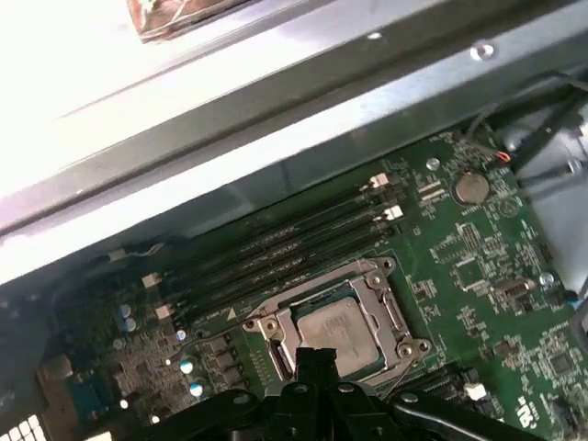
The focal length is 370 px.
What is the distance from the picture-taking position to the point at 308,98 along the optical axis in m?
0.082

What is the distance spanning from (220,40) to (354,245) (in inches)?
6.82

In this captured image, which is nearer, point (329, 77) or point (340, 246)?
point (329, 77)

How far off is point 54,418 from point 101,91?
212mm

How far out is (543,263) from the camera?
227 mm

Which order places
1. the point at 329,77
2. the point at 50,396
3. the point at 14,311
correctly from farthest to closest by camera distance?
the point at 50,396, the point at 14,311, the point at 329,77

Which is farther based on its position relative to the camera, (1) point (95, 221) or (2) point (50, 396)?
(2) point (50, 396)

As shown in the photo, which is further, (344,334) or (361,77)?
(344,334)

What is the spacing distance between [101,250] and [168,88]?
13.8 cm

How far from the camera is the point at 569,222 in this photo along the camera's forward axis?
0.241m

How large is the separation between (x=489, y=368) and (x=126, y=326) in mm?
226

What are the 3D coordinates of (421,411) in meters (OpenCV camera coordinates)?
(0.036, 0.052, 0.102)

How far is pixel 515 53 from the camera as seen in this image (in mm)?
83

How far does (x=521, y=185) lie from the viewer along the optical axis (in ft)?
0.801

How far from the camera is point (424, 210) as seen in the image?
0.753 feet

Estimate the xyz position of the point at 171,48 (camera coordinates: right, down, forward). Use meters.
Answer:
(-0.086, -0.127, 0.260)

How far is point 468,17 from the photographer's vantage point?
0.268ft

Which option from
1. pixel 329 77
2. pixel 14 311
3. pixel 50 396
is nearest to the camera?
pixel 329 77

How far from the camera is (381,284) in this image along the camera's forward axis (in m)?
0.222

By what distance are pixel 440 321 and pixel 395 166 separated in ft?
0.331

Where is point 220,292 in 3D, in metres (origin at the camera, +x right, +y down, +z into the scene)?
(-0.045, 0.043, 0.230)

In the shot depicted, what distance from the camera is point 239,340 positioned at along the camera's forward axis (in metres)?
0.229
